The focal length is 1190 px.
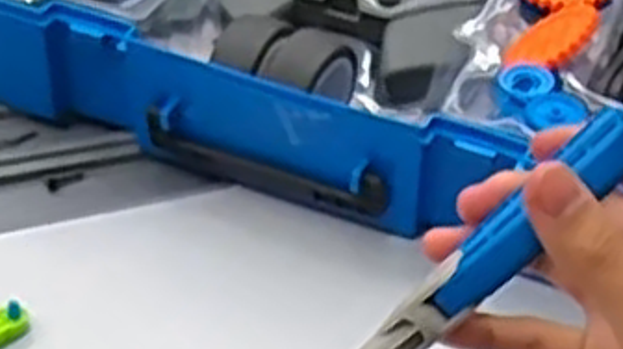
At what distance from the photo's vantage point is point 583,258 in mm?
335

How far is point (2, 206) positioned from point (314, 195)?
0.148 meters

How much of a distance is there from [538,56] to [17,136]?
0.863 feet

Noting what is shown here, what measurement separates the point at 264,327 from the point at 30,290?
0.103 metres

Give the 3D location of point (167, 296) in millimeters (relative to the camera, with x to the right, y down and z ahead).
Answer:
(-62, 52, 525)

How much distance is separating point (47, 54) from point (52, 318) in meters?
0.139

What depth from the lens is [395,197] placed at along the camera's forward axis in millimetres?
535

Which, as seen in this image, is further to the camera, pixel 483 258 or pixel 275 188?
pixel 275 188

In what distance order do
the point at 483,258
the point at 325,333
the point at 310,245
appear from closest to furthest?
the point at 483,258 < the point at 325,333 < the point at 310,245

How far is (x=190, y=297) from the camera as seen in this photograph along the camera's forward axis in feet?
1.721

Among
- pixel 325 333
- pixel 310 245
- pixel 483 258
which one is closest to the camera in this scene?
pixel 483 258

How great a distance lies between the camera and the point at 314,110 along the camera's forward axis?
0.528m

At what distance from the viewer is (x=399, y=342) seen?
0.370 m

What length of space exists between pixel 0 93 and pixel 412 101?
0.208 metres

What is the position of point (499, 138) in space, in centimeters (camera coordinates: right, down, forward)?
(8.1, -1.5, 50.6)

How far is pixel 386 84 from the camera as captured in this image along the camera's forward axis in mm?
596

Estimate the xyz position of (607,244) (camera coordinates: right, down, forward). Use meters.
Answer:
(0.084, 0.020, 0.334)

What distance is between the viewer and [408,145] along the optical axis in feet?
1.700

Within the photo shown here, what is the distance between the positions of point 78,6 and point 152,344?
168mm

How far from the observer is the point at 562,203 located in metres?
0.334

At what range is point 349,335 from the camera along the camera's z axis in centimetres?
50.0
